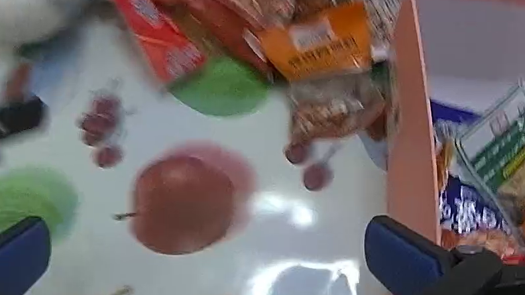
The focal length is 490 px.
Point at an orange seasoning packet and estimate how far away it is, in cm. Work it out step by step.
Location: (331, 44)
Opposite edges: (268, 59), (369, 33)
Apparent size = sqrt((369 - 268)^2 + (59 - 33)^2) = 104 px
Real size: about 9.0 cm
Distance = focal length * real size / apparent size = 490 * 9.0 / 104 = 42.4 cm
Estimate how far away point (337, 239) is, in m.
0.356
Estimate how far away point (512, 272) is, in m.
0.077
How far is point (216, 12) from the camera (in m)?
0.439
